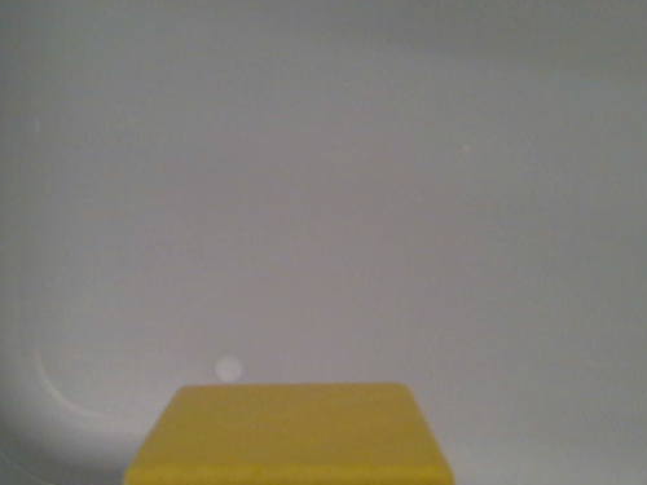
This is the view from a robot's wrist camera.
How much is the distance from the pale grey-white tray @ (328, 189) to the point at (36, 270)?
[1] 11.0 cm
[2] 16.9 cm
[2]
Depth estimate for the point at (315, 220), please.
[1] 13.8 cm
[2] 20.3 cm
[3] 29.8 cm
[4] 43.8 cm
[4]
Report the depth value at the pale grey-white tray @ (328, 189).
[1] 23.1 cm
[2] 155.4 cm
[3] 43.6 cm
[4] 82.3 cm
[3]
